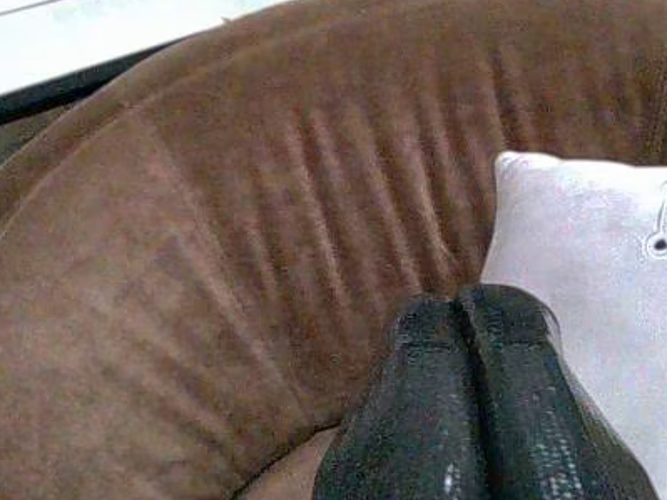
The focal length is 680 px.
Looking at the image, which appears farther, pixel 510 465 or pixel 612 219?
pixel 612 219

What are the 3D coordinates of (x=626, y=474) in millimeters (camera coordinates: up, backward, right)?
(-20, -60, 27)

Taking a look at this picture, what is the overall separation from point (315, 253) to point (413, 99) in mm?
164

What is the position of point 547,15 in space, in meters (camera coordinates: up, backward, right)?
(0.208, -0.598, 0.190)

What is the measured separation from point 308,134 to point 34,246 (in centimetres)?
24.0

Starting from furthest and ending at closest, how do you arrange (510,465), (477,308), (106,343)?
1. (106,343)
2. (477,308)
3. (510,465)

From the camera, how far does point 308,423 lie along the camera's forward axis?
680 millimetres

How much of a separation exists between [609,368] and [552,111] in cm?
26.6

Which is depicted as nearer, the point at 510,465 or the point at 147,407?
the point at 510,465

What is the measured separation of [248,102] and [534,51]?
25.8 cm

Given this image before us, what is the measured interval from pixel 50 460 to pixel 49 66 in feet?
1.36

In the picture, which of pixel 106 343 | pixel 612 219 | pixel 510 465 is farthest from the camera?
pixel 106 343

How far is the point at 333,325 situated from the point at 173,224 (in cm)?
16.8

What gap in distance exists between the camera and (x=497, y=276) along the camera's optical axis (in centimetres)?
51.8

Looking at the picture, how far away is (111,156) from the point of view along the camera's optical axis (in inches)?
23.71

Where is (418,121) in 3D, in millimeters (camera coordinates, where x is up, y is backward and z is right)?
(115, -616, 77)

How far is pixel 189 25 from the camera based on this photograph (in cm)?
74.8

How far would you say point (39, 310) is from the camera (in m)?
0.54

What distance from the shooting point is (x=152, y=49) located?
718 millimetres

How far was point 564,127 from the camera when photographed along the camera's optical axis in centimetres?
59.1

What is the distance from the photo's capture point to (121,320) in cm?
56.7

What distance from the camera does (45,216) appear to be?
0.57m
